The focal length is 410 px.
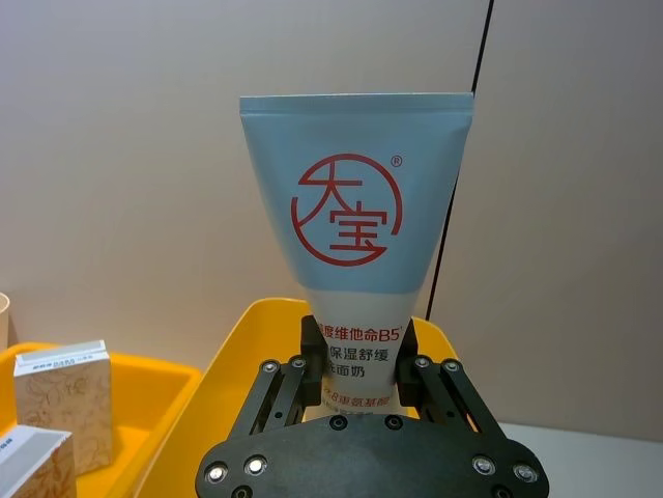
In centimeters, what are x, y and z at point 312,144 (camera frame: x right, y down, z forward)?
(-0.7, -3.4, 13.3)

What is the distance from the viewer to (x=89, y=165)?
1.351 ft

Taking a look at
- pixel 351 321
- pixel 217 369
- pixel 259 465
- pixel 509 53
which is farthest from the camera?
pixel 509 53

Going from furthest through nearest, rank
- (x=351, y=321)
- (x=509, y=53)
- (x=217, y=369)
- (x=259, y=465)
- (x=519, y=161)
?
(x=519, y=161) > (x=509, y=53) > (x=217, y=369) > (x=351, y=321) > (x=259, y=465)

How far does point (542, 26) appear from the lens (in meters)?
0.368

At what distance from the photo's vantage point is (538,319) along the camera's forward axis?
17.38 inches

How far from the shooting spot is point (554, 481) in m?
0.401

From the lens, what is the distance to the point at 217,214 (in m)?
0.422

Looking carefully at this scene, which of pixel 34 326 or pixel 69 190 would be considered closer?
pixel 69 190

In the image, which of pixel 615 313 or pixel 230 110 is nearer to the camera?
pixel 230 110

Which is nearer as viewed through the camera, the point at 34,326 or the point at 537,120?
the point at 537,120

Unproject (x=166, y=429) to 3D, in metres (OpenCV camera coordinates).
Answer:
(-0.123, 0.133, 0.298)

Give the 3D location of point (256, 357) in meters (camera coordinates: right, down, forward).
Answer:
(-0.082, 0.116, 0.436)

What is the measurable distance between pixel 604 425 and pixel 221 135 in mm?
539

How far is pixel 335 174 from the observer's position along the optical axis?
0.444 feet

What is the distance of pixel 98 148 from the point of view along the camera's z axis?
408mm

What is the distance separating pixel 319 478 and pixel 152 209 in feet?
1.249

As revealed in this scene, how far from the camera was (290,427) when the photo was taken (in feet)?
0.389

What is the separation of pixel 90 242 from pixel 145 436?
20.9cm

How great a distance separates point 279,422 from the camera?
12.7cm

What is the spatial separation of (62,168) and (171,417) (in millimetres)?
281

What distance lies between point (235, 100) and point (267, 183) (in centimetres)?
29.2

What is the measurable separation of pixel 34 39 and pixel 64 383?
1.052 feet
